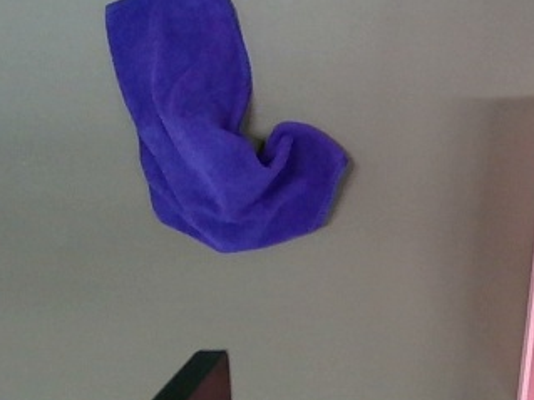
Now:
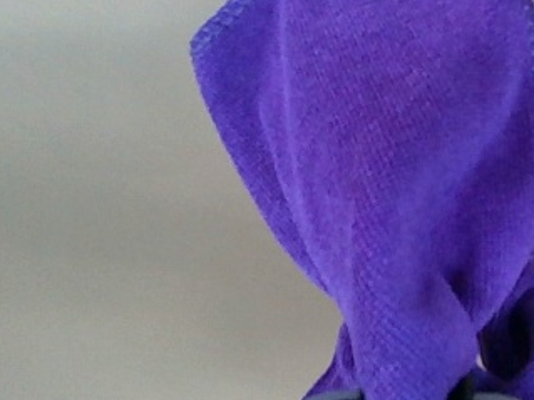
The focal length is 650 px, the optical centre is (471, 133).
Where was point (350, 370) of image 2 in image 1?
on the gripper
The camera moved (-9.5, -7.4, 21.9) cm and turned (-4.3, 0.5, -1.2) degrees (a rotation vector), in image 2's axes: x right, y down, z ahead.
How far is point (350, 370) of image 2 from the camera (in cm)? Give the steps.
In image 1: it moves with the camera, so can't triangulate
Depth by eye ≈ 13.9 cm
